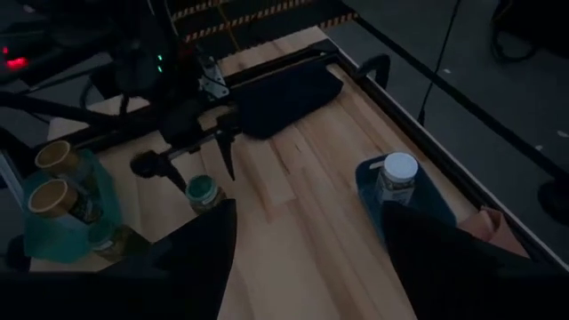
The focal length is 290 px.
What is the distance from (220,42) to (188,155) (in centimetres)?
209.4

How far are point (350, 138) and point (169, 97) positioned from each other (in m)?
0.344

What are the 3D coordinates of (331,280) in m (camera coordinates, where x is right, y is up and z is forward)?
(0.066, -0.175, 0.429)

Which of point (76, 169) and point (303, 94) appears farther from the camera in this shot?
point (303, 94)

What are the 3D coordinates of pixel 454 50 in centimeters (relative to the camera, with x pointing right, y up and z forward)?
(119.5, 79.8, 204.5)

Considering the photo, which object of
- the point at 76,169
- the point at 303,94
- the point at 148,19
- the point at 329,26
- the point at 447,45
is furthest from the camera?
the point at 329,26

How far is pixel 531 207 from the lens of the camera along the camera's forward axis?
1315 mm

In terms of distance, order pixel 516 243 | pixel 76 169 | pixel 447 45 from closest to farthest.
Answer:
pixel 516 243
pixel 76 169
pixel 447 45

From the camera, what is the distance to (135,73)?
39.4cm

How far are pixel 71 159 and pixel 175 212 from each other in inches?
7.80

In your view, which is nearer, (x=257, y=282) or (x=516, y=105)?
(x=257, y=282)

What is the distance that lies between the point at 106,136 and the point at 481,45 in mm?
2393

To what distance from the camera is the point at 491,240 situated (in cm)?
40.2

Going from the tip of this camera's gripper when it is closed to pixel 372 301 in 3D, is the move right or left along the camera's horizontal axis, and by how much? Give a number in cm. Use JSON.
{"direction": "right", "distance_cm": 11.1}

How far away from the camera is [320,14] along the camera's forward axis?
2.507 metres

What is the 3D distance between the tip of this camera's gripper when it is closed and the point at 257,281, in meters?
0.373

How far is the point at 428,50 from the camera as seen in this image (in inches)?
82.01

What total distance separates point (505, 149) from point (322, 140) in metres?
1.422

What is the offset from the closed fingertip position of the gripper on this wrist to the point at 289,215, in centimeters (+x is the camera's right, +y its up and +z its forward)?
(-0.6, -7.3, 39.0)

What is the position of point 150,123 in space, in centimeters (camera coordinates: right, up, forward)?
(-30.8, 8.9, 65.4)

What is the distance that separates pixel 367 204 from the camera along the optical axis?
0.480 meters

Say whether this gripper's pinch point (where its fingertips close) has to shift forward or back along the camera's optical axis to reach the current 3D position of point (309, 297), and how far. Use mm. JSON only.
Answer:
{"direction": "forward", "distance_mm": 309}

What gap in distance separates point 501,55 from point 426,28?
0.585 m

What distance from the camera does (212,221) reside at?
8.4 centimetres

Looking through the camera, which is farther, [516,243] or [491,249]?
[516,243]

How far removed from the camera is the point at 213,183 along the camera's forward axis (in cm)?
42.7

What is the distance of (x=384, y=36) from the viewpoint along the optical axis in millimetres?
2249
